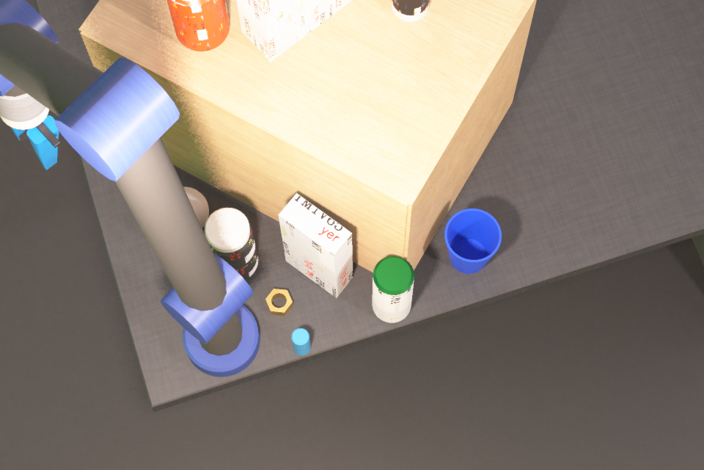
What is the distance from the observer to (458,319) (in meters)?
2.714

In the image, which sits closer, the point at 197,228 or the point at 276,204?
the point at 197,228

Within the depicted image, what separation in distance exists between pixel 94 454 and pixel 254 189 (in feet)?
3.245

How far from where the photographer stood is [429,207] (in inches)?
67.90

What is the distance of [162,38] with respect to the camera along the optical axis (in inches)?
65.48

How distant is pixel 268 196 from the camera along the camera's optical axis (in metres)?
1.835

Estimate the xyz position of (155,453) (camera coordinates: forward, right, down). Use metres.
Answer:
(2.628, -0.377, 0.419)

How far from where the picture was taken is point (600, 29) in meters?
2.010

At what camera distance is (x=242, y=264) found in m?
1.819

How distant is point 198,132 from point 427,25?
32.7 centimetres

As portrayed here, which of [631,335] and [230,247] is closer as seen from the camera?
[230,247]

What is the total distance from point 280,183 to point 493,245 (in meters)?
0.306

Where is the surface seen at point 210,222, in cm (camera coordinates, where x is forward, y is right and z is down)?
(176.9, -18.3, -1.7)

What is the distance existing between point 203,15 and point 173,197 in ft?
0.968

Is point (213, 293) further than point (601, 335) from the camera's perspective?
No

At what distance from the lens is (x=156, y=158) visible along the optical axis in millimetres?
1294

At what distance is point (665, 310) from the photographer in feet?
8.915
